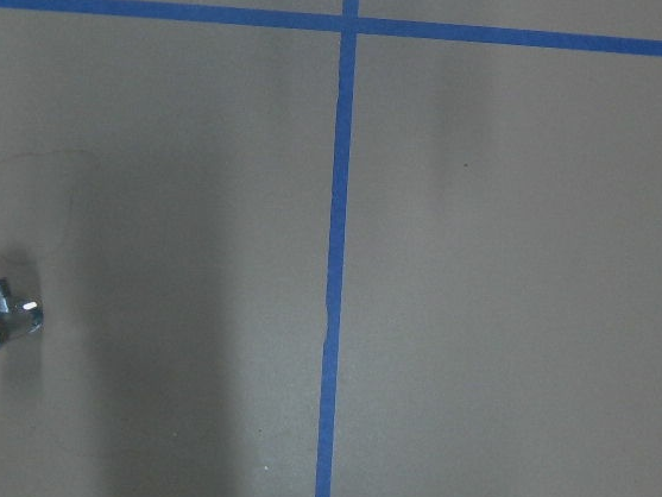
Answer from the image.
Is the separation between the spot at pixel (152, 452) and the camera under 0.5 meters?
Yep.
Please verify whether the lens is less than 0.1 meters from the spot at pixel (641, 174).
Nope.
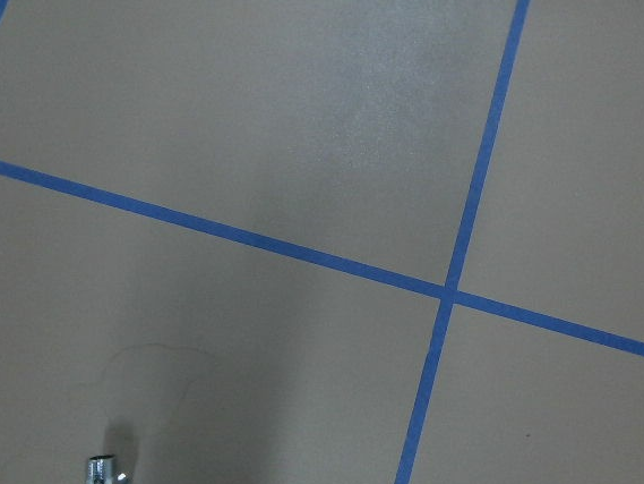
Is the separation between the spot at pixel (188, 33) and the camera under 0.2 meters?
Nope.
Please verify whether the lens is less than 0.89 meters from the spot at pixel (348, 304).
Yep.
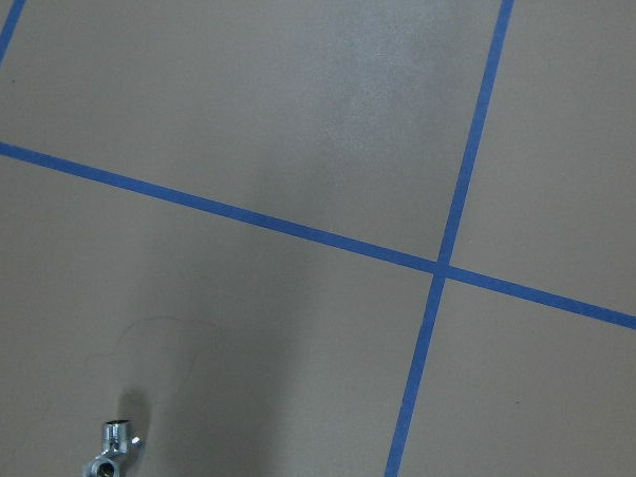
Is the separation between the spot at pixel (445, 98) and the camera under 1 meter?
Yep.
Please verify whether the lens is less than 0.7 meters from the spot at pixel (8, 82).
Yep.
